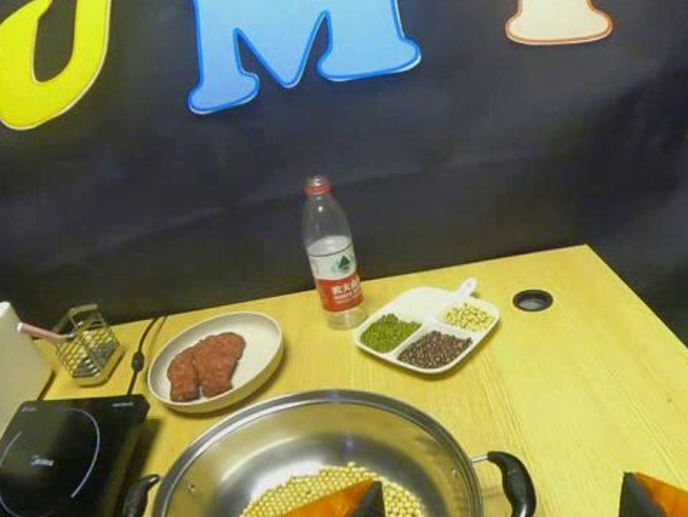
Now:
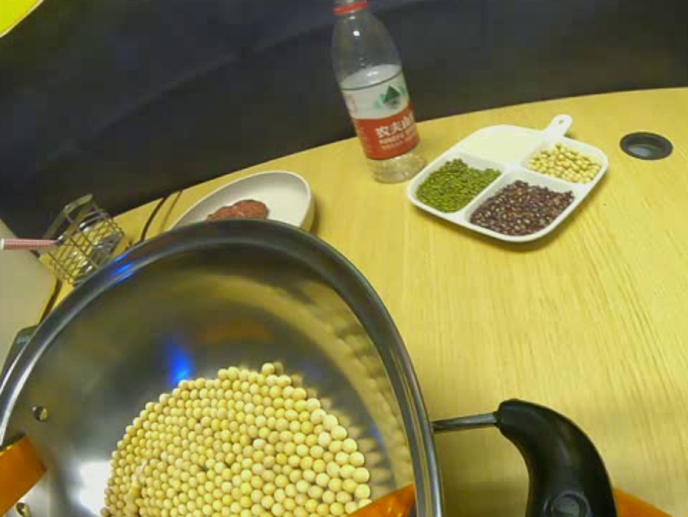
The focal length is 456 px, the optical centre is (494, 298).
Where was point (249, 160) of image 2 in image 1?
[228, 299]
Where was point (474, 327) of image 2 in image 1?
hidden
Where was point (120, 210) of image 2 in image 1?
[117, 322]
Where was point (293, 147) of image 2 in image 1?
[264, 293]
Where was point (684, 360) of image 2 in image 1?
[543, 447]
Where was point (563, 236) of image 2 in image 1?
[463, 369]
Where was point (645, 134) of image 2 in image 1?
[533, 291]
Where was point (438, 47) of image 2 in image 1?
[380, 219]
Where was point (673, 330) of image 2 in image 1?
[536, 429]
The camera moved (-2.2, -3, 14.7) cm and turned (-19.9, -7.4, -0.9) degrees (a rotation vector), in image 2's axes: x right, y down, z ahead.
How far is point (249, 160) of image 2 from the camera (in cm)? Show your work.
Same point in image 1: (228, 299)
Lens distortion: too large to triangulate
Depth ≈ 53.8 cm
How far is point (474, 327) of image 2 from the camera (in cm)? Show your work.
Same point in image 1: hidden, so can't triangulate
Depth ≈ 31.1 cm
